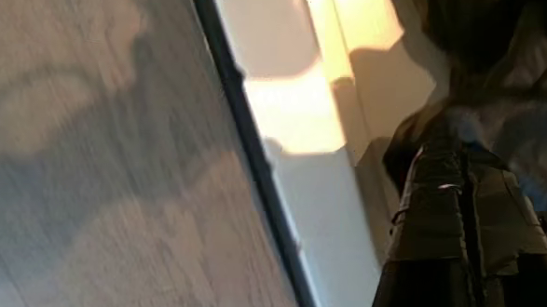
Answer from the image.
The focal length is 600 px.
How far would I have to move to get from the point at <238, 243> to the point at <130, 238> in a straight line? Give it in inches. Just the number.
3.8
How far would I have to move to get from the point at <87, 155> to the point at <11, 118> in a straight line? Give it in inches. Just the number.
2.5
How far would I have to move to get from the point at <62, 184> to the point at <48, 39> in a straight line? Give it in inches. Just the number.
5.0
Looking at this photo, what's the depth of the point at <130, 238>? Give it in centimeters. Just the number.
59.7
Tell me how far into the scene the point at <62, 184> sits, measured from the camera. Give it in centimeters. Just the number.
58.0
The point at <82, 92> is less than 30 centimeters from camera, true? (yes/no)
No.
